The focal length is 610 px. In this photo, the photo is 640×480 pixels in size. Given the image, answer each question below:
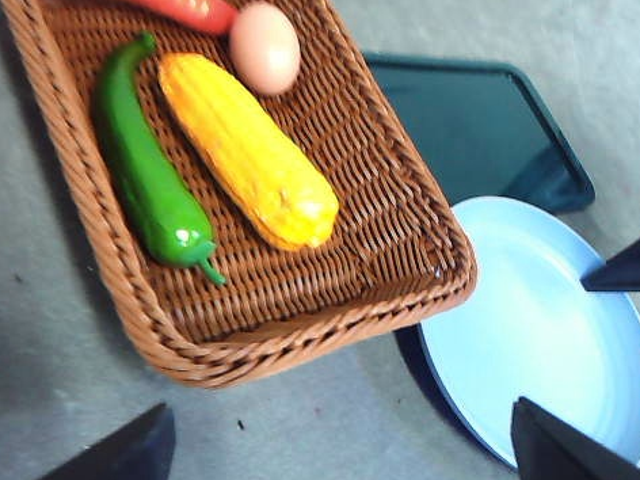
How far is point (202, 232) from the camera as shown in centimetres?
30.1

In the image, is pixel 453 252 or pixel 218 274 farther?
pixel 453 252

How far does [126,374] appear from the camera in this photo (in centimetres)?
29.2

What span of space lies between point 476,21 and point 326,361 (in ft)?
1.417

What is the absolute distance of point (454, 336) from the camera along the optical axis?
1.274 ft

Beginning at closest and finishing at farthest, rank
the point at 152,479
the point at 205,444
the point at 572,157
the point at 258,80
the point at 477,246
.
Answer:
the point at 152,479 < the point at 205,444 < the point at 258,80 < the point at 477,246 < the point at 572,157

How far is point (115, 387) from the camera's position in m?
0.287

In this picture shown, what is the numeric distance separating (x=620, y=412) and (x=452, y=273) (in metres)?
0.174

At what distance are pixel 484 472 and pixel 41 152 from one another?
302 mm

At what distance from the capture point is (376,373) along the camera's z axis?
35.1 centimetres

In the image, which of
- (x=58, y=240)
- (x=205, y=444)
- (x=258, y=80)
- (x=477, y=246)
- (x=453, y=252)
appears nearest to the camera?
(x=205, y=444)

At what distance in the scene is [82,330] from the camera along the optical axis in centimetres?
29.4

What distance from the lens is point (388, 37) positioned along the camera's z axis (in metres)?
0.540

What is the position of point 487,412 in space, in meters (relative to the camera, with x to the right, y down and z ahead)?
(0.101, 0.104, 0.364)

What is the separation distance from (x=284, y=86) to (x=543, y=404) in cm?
26.3

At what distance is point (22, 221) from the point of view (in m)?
0.311

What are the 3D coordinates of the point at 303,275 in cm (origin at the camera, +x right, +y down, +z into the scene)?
(-1.0, 2.0, 34.9)

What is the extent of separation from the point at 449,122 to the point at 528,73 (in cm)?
16.1

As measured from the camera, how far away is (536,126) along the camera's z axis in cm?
56.8

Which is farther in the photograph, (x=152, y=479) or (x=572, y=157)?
(x=572, y=157)

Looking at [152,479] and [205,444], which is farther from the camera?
[205,444]

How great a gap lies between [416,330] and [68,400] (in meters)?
0.202

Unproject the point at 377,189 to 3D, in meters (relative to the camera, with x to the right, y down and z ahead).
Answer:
(0.035, -0.031, 0.373)
